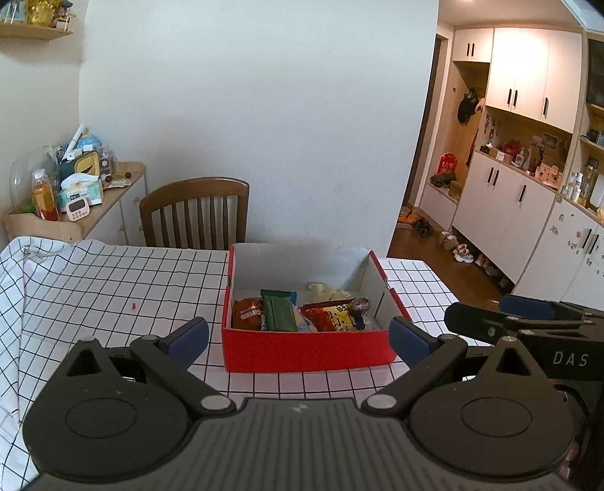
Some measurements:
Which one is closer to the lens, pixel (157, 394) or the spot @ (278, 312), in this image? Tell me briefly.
Pixel (157, 394), it seems.
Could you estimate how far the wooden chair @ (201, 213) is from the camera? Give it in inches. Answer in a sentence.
The camera is 43.1 inches from the wooden chair @ (201, 213).
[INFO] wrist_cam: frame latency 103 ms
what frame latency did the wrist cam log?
The wrist cam logged a frame latency of 103 ms.
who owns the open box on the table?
Can't tell from the photo who owns the box.
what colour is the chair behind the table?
The chair is brown.
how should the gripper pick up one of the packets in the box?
Gently, by an edge, without crushing it
